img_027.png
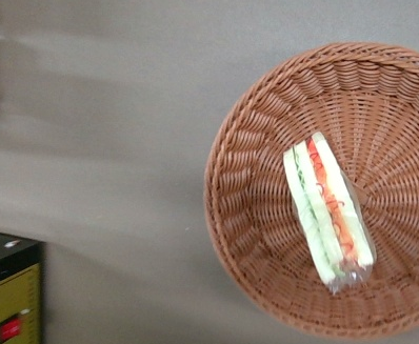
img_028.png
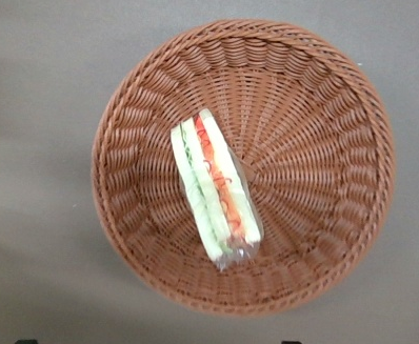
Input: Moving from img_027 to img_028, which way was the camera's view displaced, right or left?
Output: right
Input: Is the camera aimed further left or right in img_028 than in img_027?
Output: right
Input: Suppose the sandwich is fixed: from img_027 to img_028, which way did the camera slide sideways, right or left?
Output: right
